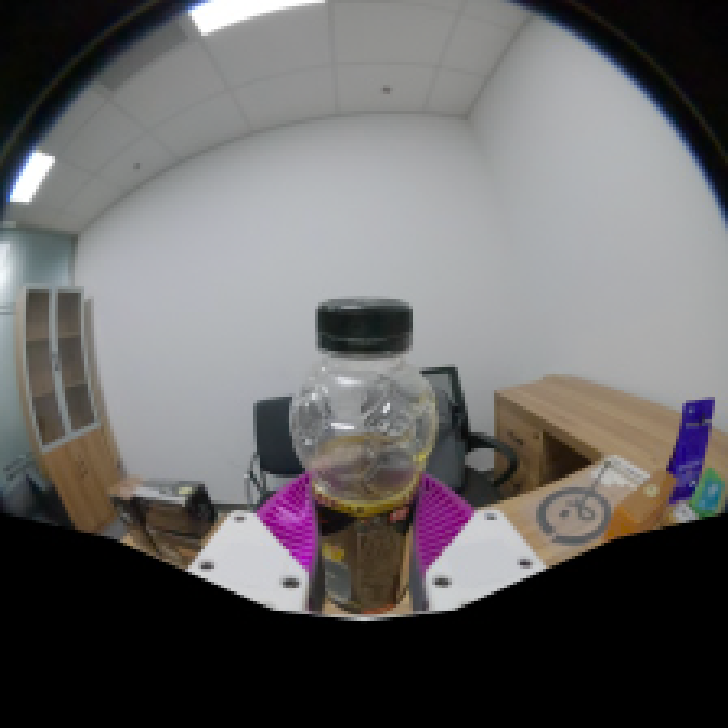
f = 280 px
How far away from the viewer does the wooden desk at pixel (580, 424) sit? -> Approx. 68 centimeters
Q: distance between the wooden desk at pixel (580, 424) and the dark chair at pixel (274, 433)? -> Approx. 129 centimeters
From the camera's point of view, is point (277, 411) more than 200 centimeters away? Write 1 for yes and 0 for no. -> 0
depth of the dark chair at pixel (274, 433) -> Approx. 132 centimeters
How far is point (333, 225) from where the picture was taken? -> Approx. 146 centimeters
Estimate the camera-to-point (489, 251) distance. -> Approx. 150 centimeters
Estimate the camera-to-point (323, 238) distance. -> Approx. 147 centimeters
